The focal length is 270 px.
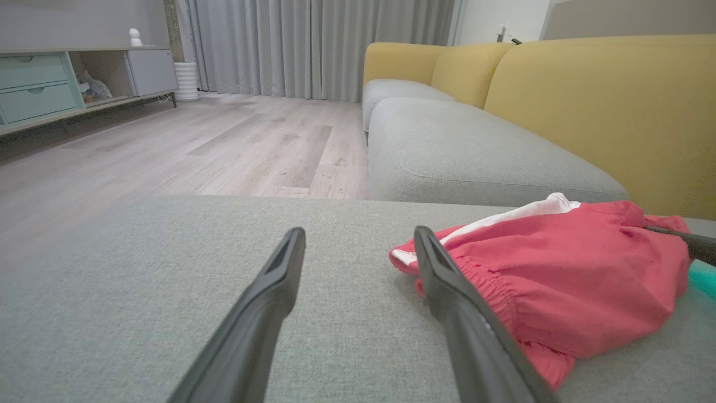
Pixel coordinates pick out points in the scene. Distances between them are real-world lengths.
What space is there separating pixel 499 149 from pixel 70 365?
0.766 m

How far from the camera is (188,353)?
162 millimetres

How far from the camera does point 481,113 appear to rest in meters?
1.155

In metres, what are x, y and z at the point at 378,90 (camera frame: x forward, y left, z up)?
(1.851, -0.141, 0.833)

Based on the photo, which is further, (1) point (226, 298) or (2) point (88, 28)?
(2) point (88, 28)

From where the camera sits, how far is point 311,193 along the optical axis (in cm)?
117.8

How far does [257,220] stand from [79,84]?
2300mm

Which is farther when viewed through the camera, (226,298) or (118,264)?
(118,264)

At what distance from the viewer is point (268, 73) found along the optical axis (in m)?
3.245

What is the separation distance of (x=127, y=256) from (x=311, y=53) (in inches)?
137.78

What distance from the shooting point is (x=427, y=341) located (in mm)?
177

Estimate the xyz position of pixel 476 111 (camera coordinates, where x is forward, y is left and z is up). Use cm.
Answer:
(119.6, -52.2, 45.0)

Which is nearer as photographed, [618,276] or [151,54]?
[618,276]

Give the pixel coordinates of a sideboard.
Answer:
(55, 84)

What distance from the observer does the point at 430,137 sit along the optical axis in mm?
722

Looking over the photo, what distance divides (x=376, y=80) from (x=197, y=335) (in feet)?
8.323

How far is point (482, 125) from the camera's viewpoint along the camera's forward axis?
0.903 m

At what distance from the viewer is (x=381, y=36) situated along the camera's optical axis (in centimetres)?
309.4

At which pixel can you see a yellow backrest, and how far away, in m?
[587, 101], 0.790 m
